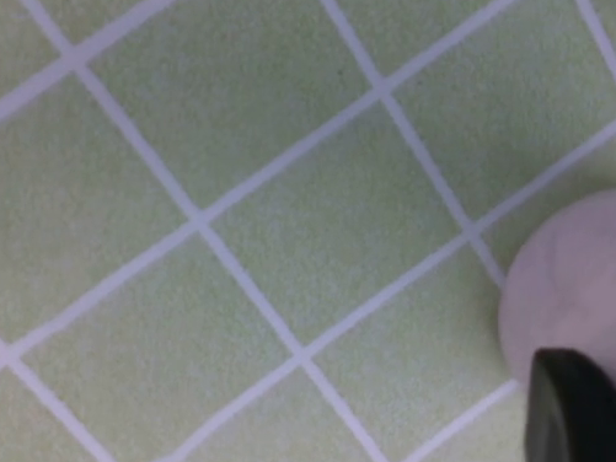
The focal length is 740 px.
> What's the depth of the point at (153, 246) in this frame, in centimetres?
16.1
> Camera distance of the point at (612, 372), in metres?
0.107
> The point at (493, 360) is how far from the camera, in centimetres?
18.6
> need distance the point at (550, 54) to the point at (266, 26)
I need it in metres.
0.069
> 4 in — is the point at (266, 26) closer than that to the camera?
no
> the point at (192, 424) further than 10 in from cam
no
